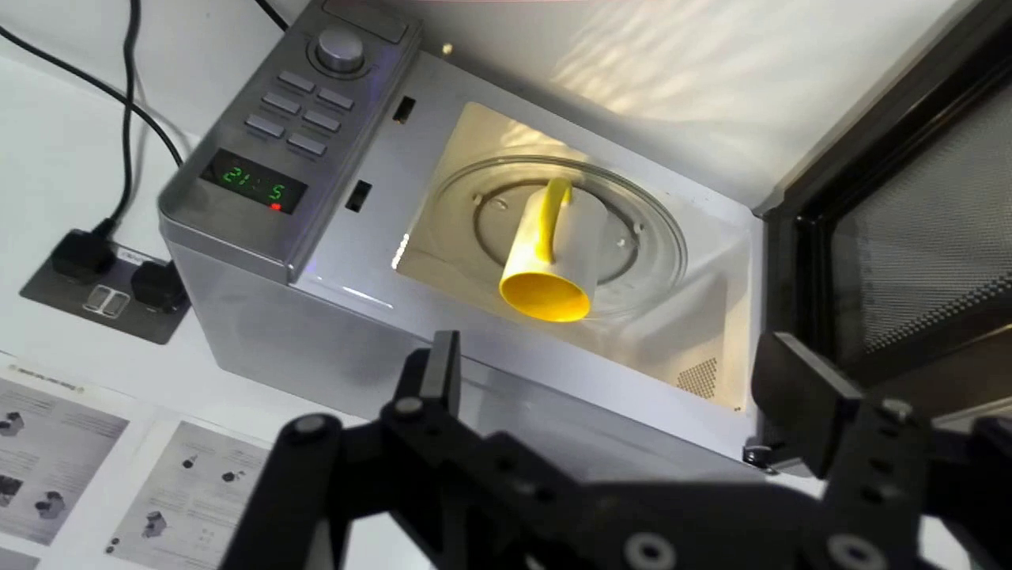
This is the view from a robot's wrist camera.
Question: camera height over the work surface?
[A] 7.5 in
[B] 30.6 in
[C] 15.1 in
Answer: [C] 15.1 in

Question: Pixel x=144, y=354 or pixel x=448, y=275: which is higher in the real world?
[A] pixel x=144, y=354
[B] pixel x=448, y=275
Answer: [A] pixel x=144, y=354

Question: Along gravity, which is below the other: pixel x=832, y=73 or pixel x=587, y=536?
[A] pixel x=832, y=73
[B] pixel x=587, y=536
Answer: [A] pixel x=832, y=73

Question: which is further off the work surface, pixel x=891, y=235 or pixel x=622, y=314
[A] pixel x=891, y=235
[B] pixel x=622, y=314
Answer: [A] pixel x=891, y=235

